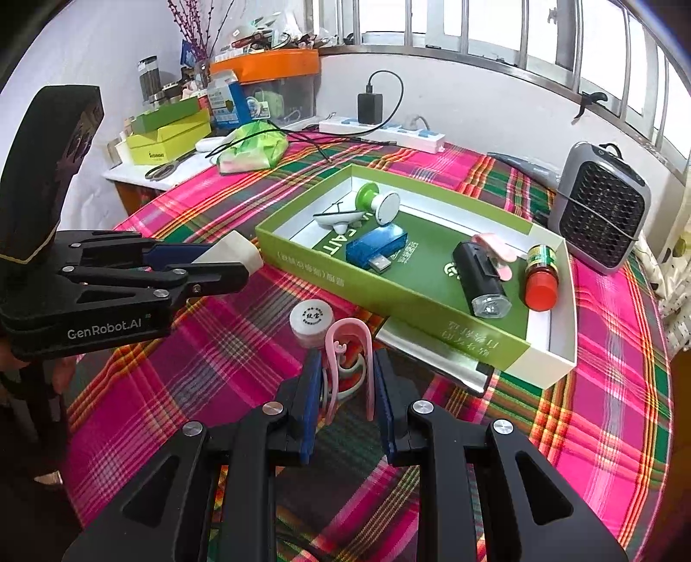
how much deeper in the frame is the point at <343, 252> than the point at <265, 389>
[mm] Answer in a sentence. The camera's distance to the point at <343, 252> is greater than its distance to the point at <265, 389> by 75 millimetres.
dist the point at <382, 501> to the point at <368, 448> (mm)? Answer in a sentence. In the real scene, the point at <382, 501> and the point at <368, 448> are separated by 31 millimetres, point to point.
So how far away from us is the point at <382, 501> in this picture (mm)? Answer in a sentence. The depth of the point at <382, 501> is 101 millimetres.
What's farther from the viewpoint: the point at <331, 178> or the point at <172, 369>? Answer in a sentence. Of the point at <331, 178> and the point at <172, 369>, the one farther from the camera is the point at <331, 178>.
